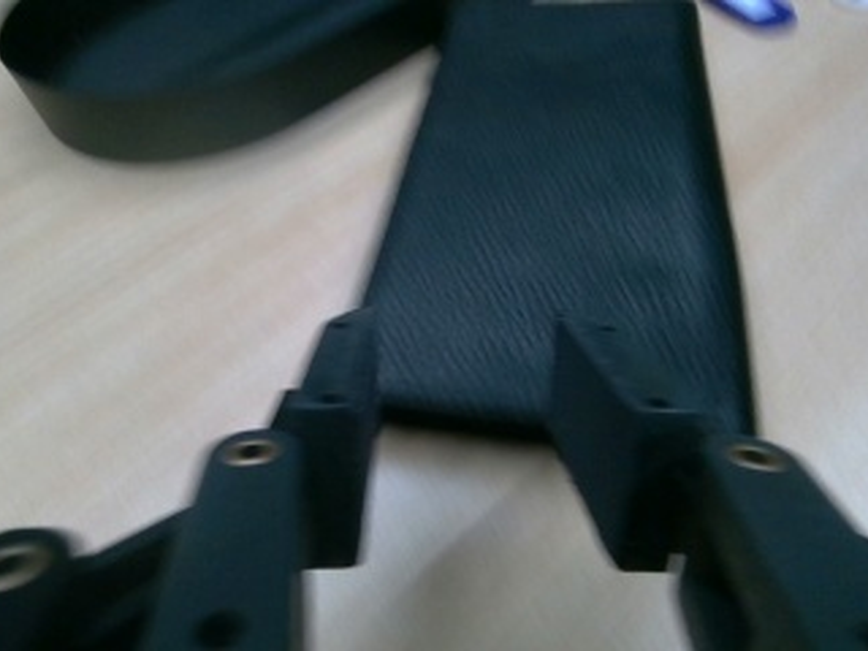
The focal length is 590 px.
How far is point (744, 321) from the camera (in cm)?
15.4
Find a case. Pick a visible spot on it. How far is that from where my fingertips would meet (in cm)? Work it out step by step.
Where the fingertips would meet: at (460, 365), depth ≈ 11.4 cm
Case: at (568, 204), depth ≈ 17.2 cm
Ahead = object depth - fingertip depth = 17.2 - 11.4 = 5.8 cm
Right of the fingertips ≈ 3.7 cm
Down from the fingertips ≈ -4.3 cm
Straight-line distance = √(ahead² + right² + down²) = √(5.8² + 3.7² + (-4.3)²) = 8.1 cm
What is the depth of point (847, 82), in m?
0.21
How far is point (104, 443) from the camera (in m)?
0.16
